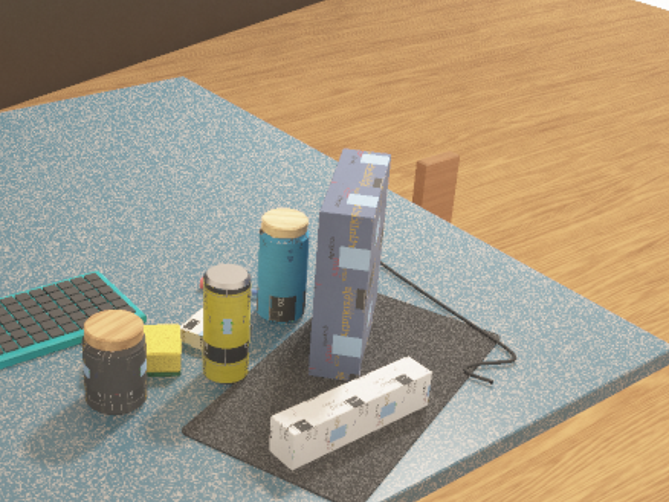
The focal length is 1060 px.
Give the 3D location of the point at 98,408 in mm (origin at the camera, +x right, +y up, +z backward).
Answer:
(-256, -171, -1146)

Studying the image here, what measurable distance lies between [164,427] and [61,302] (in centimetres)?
26.6

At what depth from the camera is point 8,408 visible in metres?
1.153

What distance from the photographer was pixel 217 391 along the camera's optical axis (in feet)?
3.959

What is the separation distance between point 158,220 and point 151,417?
47.0cm

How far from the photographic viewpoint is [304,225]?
1.285 m

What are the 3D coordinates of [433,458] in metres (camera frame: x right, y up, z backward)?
(0.104, -0.220, -1.129)

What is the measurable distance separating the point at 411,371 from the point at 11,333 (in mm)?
475

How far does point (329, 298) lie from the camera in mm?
1187

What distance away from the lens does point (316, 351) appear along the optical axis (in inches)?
48.17

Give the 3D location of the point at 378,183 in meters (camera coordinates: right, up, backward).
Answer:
(0.049, 0.076, -1.209)

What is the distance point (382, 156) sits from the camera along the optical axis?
127.9 centimetres

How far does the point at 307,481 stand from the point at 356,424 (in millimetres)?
88

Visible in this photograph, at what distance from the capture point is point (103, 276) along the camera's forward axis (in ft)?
4.541

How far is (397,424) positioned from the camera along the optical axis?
117.1cm

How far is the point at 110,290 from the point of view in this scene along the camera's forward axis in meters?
1.350
